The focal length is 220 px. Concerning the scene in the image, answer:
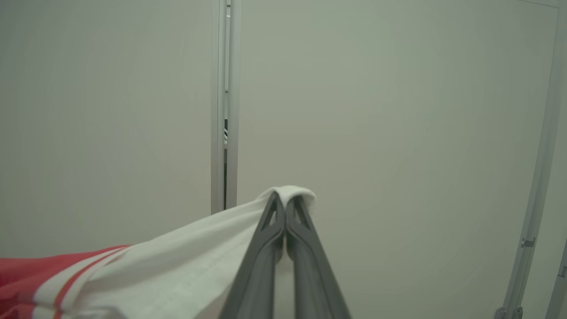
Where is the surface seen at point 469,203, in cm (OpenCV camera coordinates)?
(60.6, 8.3, 68.6)

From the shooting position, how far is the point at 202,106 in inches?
24.57

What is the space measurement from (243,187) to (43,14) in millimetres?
748

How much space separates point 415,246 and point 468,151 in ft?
1.12

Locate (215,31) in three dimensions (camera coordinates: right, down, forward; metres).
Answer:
(-0.183, -0.404, 0.599)

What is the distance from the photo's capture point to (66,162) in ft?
2.02

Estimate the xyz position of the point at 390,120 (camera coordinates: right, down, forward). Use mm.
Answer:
(321, -168, 646)

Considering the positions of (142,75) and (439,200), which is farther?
(439,200)

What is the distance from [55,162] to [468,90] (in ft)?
4.07

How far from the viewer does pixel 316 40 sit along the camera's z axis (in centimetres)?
61.0

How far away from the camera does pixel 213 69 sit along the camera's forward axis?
612 millimetres

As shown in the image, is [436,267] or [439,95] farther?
[436,267]

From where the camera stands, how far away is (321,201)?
0.67 metres

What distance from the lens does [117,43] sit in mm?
591

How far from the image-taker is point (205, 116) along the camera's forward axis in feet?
2.06

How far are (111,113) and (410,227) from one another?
959mm

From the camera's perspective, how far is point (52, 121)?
0.60 metres

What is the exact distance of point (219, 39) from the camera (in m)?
0.60

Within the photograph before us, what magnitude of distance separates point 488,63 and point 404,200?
0.49 meters

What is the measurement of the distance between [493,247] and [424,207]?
0.30 meters
